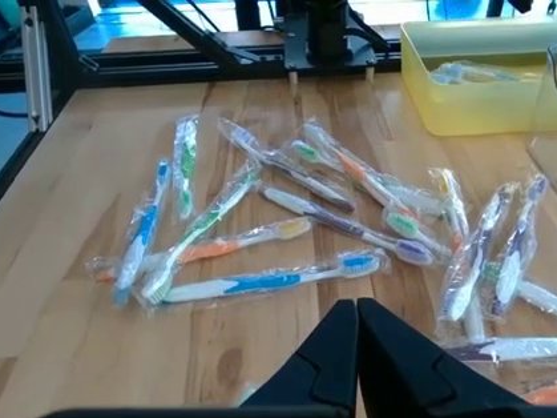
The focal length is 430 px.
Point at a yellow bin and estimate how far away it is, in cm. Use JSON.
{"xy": [464, 108], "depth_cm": 46.4}
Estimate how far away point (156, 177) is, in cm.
44.4
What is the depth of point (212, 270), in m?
0.357
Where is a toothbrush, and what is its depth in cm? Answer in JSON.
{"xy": [355, 265], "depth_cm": 34.9}
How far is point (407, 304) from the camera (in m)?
0.330
